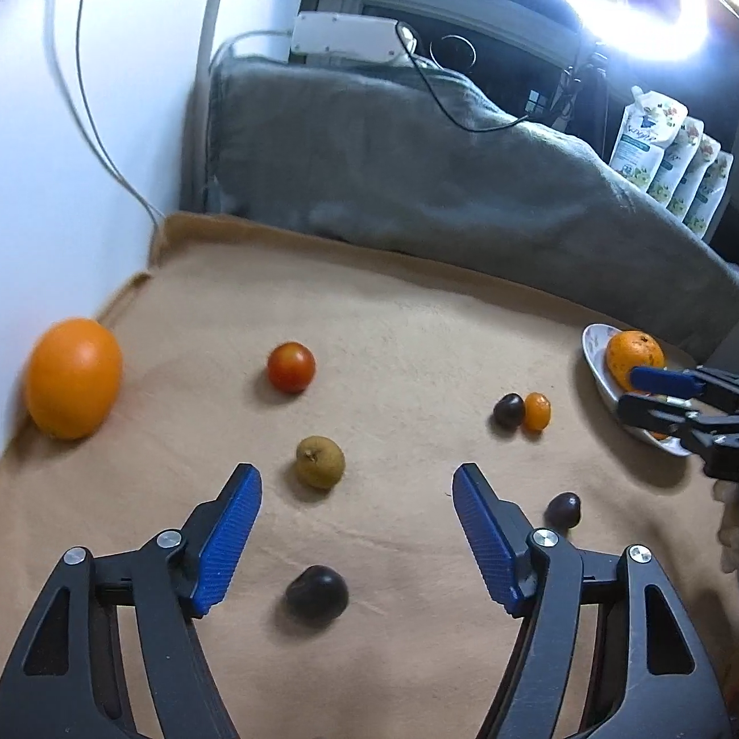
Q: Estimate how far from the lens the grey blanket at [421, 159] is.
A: 10.6 inches
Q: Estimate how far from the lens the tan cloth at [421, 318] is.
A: 11.8 inches
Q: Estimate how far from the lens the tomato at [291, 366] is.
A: 8.2 inches
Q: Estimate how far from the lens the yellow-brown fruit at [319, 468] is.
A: 6.6 inches
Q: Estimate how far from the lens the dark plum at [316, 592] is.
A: 4.8 inches
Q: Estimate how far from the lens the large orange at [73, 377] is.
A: 5.6 inches
